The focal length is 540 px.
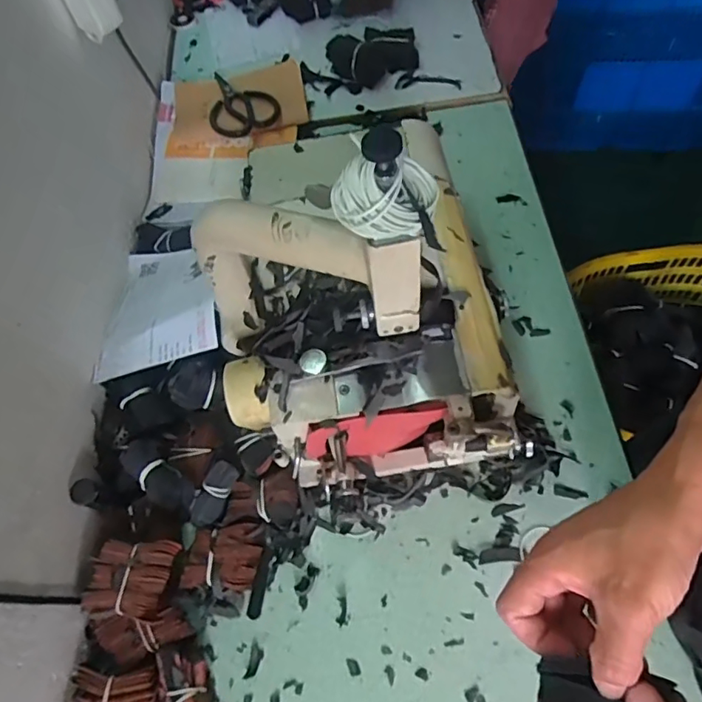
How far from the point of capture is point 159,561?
0.51 m

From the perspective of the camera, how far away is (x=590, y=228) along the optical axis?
1.72m

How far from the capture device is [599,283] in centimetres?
124.9

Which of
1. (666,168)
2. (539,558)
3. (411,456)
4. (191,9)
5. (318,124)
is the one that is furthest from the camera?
(666,168)

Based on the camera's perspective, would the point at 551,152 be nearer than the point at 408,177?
No

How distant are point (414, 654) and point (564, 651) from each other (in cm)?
21.8

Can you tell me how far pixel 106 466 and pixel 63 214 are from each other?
319mm

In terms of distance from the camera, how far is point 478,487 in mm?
561

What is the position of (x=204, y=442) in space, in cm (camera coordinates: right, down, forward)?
(-15.7, 9.9, 58.2)

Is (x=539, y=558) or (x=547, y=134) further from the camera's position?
(x=547, y=134)

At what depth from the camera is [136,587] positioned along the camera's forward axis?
0.50m

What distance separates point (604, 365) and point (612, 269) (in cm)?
22.4

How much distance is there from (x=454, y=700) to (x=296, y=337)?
13.75 inches

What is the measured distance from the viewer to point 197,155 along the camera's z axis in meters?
0.80

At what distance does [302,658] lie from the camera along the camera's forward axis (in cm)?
50.4

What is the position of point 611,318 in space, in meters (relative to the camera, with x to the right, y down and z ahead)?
(0.556, -0.069, 1.158)

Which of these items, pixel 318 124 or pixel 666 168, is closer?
pixel 318 124

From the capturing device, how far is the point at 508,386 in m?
0.47

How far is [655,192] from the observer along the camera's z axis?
1.66 metres

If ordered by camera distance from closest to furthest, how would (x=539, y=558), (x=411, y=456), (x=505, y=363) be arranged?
(x=539, y=558) → (x=505, y=363) → (x=411, y=456)

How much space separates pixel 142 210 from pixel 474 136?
0.48m

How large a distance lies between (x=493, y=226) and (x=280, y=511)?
0.45 metres

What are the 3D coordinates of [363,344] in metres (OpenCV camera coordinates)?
(0.011, -0.006, 0.476)
